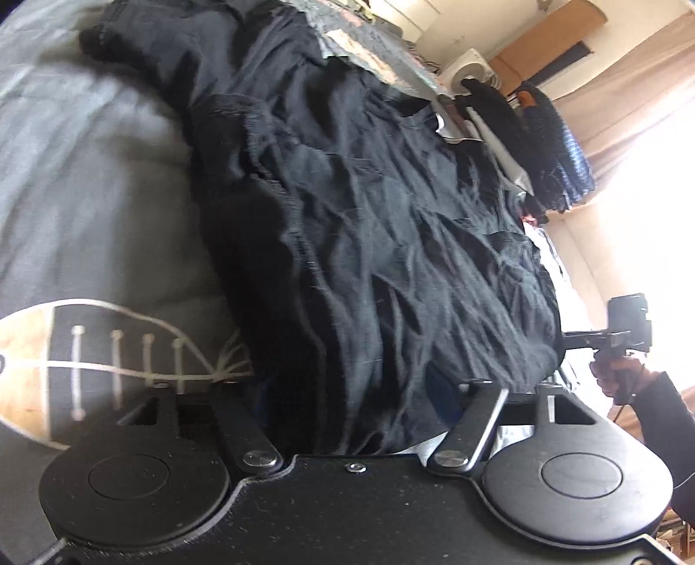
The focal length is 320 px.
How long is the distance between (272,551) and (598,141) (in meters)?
1.938

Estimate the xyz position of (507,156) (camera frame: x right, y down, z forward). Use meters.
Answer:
(0.388, -0.334, 0.722)

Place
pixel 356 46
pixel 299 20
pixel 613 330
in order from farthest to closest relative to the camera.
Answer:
pixel 356 46 > pixel 613 330 > pixel 299 20

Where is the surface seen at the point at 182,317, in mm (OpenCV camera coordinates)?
(-72, 12, 122)

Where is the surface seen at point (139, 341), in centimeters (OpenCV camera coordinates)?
(-8.2, 2.1, 10.3)

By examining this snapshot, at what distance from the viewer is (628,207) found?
1.202 metres

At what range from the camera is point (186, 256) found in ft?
0.444

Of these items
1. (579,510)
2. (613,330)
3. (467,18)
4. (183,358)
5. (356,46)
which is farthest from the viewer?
(467,18)

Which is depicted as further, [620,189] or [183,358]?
[620,189]

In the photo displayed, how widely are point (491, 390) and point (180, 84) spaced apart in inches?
9.28

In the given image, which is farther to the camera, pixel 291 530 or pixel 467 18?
pixel 467 18

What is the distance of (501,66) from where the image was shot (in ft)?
5.313

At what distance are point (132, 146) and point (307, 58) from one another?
261 mm

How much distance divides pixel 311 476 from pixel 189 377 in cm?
7.8

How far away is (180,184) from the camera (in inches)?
5.85

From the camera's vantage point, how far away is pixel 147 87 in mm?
155

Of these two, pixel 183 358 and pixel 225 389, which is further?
pixel 183 358

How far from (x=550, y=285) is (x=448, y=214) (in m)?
0.236

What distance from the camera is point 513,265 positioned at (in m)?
0.379

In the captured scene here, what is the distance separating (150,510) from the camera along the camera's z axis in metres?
0.040

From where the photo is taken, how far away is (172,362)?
0.110m

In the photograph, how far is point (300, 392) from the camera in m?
0.106

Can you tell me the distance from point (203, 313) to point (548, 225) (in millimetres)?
1775
